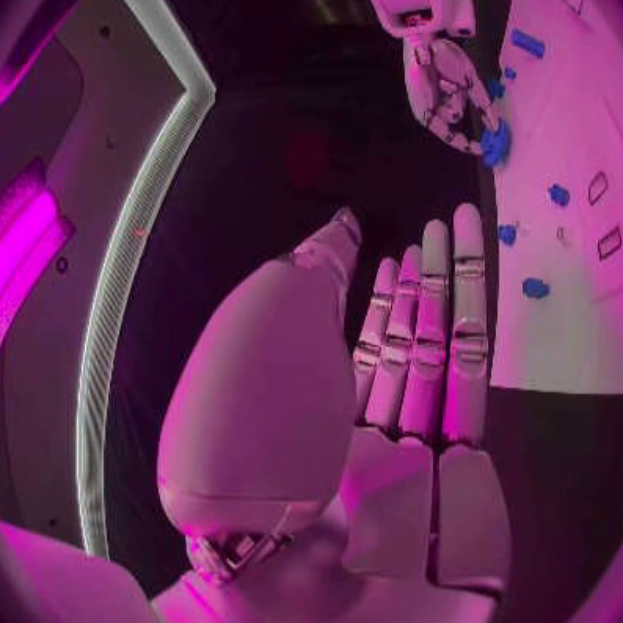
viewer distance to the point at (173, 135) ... 110.5 centimeters
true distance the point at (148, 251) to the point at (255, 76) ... 120.0 centimeters
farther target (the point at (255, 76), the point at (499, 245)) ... the point at (255, 76)
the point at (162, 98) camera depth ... 100.6 centimeters
